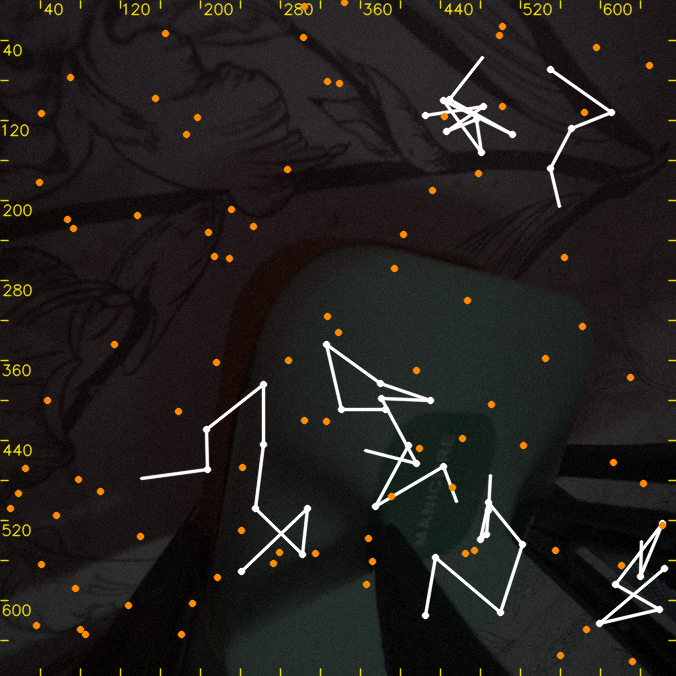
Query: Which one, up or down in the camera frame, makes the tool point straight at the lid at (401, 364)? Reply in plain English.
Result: From the wrist cam's viewpoint, getting the tool on the lid at (401, 364) means going up.
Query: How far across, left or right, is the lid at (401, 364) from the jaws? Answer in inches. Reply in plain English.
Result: I need to move sideways to line up with the lid at (401, 364), and the move is 1.0 inches right.
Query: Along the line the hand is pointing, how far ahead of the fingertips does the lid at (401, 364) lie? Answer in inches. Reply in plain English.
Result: The approach-axis offset between the TCP and the lid at (401, 364) is 0.3 inches.
